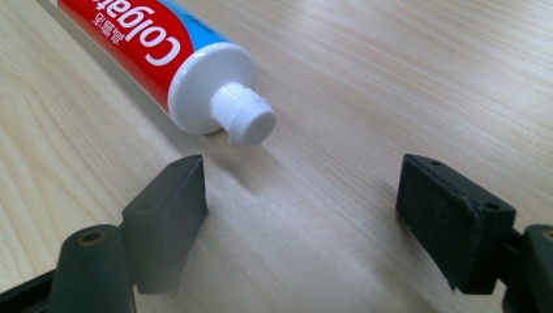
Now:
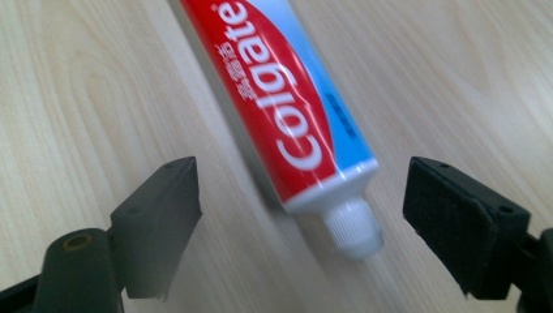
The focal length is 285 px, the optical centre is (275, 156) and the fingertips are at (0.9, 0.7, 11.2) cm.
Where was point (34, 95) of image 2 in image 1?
out of view
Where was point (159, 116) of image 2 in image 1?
[63, 110]
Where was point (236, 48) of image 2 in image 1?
[105, 12]
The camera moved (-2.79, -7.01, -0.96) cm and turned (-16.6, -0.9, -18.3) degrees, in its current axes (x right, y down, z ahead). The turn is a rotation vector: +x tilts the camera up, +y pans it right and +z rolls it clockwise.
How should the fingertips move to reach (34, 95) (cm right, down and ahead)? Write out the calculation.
Match in image 1: out of view, so can't triangulate
Estimated depth ≈ 12.2 cm
Right of the camera ≈ -10.5 cm
Down from the camera ≈ -2.6 cm
Offset = (right, down, depth) - fingertips = (-10.5, -2.6, 12.2) - (0.9, 0.7, 11.2) = (-11.4, -3.3, 1.0) cm
Between the fingers? no
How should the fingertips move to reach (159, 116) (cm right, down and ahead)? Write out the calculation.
Match in image 1: (63, 110)
Lens distortion: small
Without the rotation = (63, 110) rotated by (16.6, 0.9, 18.3) degrees = (84, -54)
Disparity in y = -54 - 116 = -170 px
Pixels from centre = -54 - 156 = -210 px
Depth = (focal length · move down - pixels from centre · move ahead) / disparity = (285 · (-7.01) - (-210) · (-0.96)) / (-170) = (-1997.85 - 201.6) / (-170) = -2199.45 / (-170) = 12.9 cm
Right of the camera = (x - centre x) · depth / focal length = (159 - 275) · 12.9 / 285 = -5.3 cm
Down from the camera = (y - centre y) · depth / focal length = (116 - 156) · 12.9 / 285 = -1.8 cm
Offset = (right, down, depth) - fingertips = (-5.3, -1.8, 12.9) - (0.9, 0.7, 11.2) = (-6.2, -2.5, 1.7) cm
Between the fingers? no
